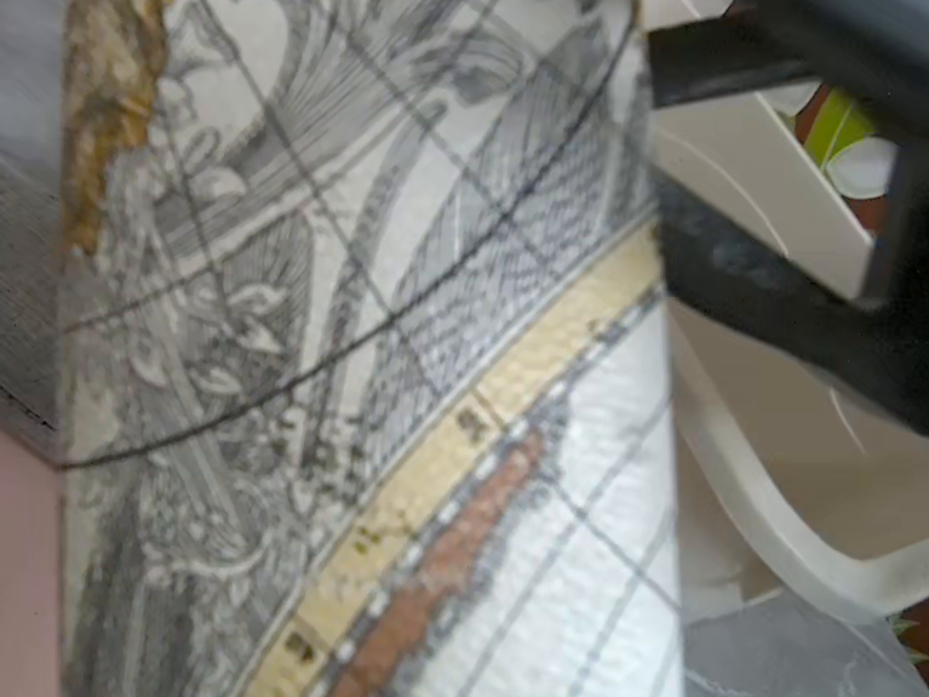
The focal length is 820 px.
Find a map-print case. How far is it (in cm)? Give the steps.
Pixel: (363, 394)
Edges: (60, 423), (670, 416)
Span in pixels = sqrt((670 - 60)^2 + (423 - 416)^2) = 610 px
Actual span: about 5.6 cm
Distance from the camera = focal length * actual span / span in pixels = 820 * 5.6 / 610 = 7.5 cm
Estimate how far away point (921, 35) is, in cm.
4.8
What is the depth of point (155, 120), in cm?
7.4
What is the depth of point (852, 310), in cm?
12.6
